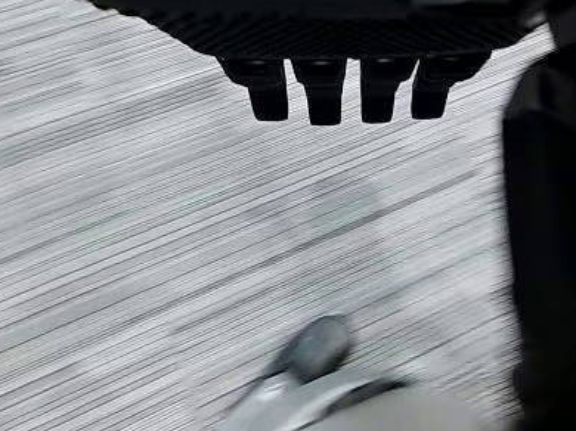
Which of point 79,363 and point 424,64 is at the front, depth-wise?
Point 424,64
Report the depth value at point 297,316. Give it in mm.
~609 millimeters
Find the distance between point 139,425 and the camera. Give it in mm.
~601 millimeters
Determine whether point 70,294 is positioned at a distance of less than 1000 millimeters from the camera. Yes or no?
Yes
